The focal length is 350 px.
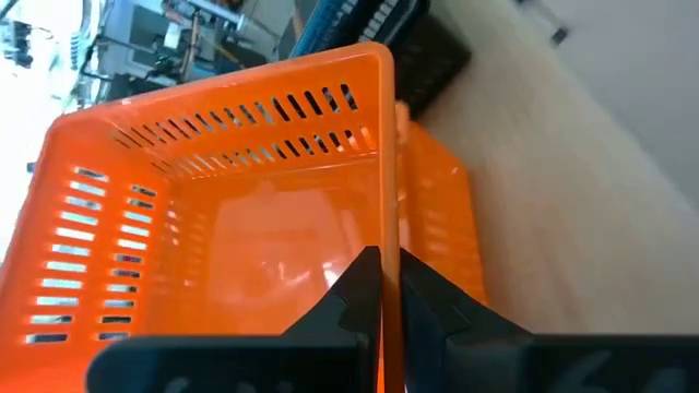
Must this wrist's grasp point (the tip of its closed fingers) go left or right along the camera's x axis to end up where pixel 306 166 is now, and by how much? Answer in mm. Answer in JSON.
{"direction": "left", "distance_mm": 35}

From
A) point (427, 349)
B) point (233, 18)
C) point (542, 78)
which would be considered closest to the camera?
point (427, 349)

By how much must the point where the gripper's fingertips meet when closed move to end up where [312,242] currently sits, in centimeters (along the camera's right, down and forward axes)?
(-3.0, 0.3, 7.0)

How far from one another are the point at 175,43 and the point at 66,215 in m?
3.69

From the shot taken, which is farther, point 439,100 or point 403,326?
point 439,100

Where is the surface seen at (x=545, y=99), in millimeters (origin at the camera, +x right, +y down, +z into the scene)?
(88, -46, 160)

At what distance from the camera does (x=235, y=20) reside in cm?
335.4

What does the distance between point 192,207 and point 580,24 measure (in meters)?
0.34

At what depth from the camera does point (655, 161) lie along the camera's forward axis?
23.9 cm

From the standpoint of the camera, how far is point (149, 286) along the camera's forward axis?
20.2 centimetres

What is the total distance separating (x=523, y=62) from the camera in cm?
17.2

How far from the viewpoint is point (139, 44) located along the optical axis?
3299 millimetres

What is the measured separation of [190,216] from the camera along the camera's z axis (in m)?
0.21

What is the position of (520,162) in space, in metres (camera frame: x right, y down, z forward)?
(0.082, -0.018, 0.172)

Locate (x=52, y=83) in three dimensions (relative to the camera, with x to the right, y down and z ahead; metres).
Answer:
(-3.021, -1.174, 3.529)

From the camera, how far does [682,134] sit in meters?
0.23

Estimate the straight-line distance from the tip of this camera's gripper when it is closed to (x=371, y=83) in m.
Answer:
0.07

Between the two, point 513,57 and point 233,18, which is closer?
point 513,57

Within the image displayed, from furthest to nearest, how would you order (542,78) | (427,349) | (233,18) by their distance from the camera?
(233,18) > (542,78) > (427,349)

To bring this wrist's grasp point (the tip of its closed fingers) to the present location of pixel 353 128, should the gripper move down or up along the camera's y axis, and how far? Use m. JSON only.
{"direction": "up", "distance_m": 0.052}

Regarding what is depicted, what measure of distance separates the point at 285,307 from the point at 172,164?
0.349 ft

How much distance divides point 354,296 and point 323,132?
0.11 meters

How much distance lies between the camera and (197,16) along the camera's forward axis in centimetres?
324.6

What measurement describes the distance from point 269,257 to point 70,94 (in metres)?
4.57

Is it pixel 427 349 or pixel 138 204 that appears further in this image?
pixel 138 204

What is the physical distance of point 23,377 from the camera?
0.510 feet

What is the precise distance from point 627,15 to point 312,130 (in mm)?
272
